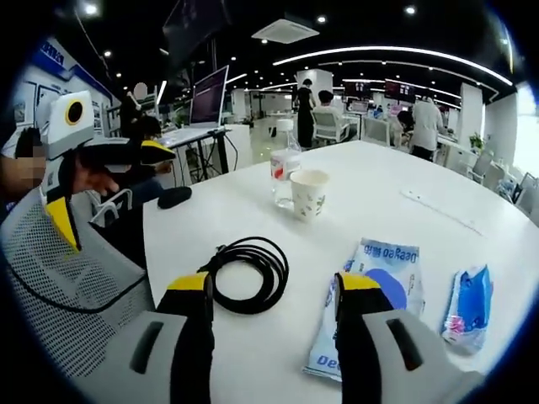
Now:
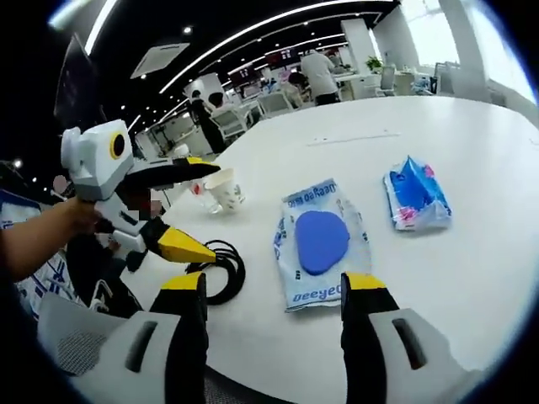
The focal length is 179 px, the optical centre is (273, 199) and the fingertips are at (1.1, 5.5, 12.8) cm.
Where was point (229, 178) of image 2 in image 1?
[320, 184]
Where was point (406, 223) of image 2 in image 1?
[451, 334]
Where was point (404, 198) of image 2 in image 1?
[462, 306]
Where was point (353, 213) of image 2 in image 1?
[419, 298]
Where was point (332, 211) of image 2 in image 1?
[402, 283]
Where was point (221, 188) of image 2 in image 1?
[306, 188]
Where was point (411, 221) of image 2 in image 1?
[455, 335]
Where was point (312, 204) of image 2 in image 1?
[387, 263]
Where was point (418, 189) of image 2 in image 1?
[478, 306]
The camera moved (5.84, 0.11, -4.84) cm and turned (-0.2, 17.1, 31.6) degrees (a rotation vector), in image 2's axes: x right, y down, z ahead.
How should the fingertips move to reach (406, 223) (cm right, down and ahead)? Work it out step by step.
Same point in image 1: (451, 334)
Lens distortion: too large to triangulate
Depth by eye: about 19.0 cm
Right of the camera: about 17.9 cm
Down from the camera: about 3.3 cm
From the fingertips = (right, down, depth) - fingertips = (17.9, 3.3, 19.0) - (1.1, 5.5, 12.8) = (16.8, -2.2, 6.2) cm
Between the fingers? no
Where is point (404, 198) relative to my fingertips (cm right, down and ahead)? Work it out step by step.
Same point in image 1: (462, 306)
Lens distortion: too large to triangulate
Depth by eye: about 22.6 cm
Right of the camera: about 20.7 cm
Down from the camera: about -0.2 cm
From the fingertips = (right, down, depth) - fingertips = (20.7, -0.2, 22.6) - (1.1, 5.5, 12.8) = (19.6, -5.7, 9.8) cm
Between the fingers? no
